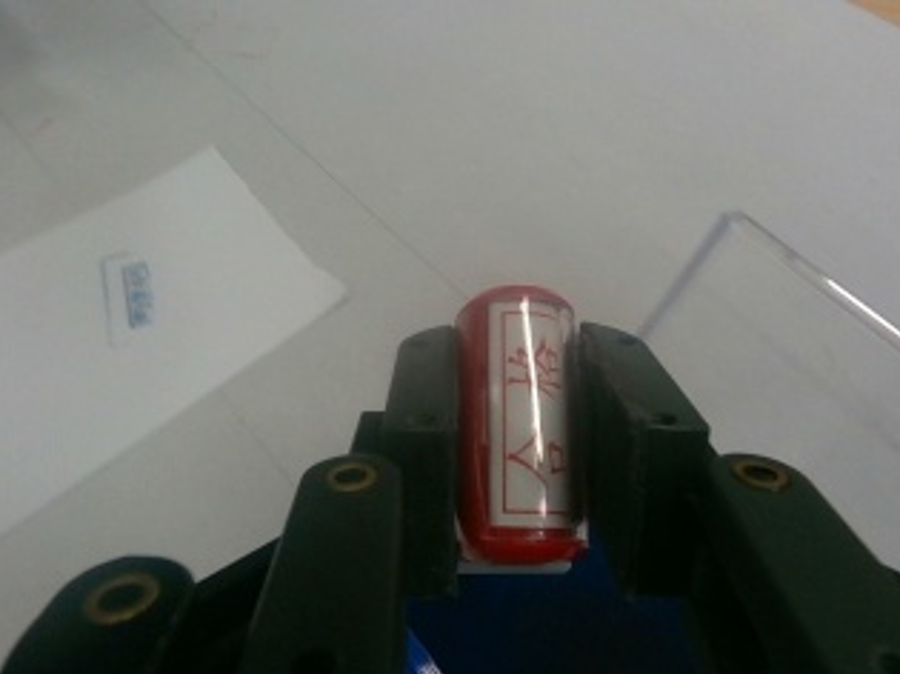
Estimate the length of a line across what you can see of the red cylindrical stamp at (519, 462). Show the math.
Actual size: about 4.2 cm
Edge pixels: (513, 286), (524, 566)
Size in pixels = sqrt((524 - 513)^2 + (566 - 286)^2) = 280 px
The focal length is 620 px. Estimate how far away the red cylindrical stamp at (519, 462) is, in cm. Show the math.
Distance from the camera = focal length * actual size / size in pixels = 620 * 4.2 / 280 = 9.3 cm
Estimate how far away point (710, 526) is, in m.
0.068
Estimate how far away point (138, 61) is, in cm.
30.9
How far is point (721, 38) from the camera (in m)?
0.329
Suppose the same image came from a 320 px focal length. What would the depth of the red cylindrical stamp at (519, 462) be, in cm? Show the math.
Distance from the camera = focal length * actual size / size in pixels = 320 * 4.2 / 280 = 4.8 cm
